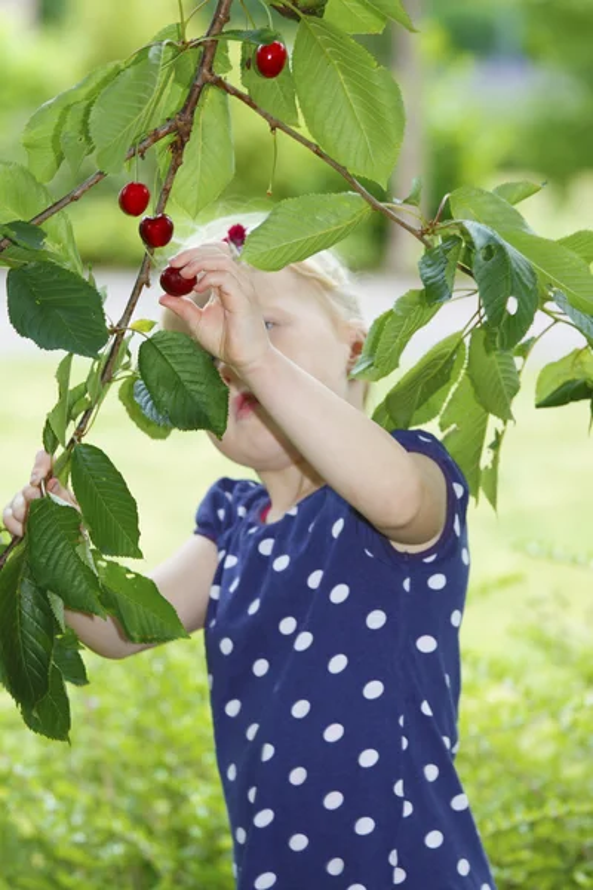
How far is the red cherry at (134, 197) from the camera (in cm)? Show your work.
Opposite edges: (134, 181), (134, 217)
Real span: about 2.3 cm
Apparent span = 217 - 181 = 36 px
Focal length: about 3060 px
Depth = focal length * real span / apparent span = 3060 * 2.3 / 36 = 195.5 cm
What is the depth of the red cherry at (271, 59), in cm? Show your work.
Opposite edges: (274, 40), (274, 78)
Real span: about 2.4 cm
Apparent span = 78 - 40 = 38 px
Depth = focal length * real span / apparent span = 3060 * 2.4 / 38 = 193.3 cm
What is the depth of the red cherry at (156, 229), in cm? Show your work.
Opposite edges: (156, 215), (156, 249)
Real span: about 2.1 cm
Apparent span = 249 - 215 = 34 px
Depth = focal length * real span / apparent span = 3060 * 2.1 / 34 = 189.0 cm
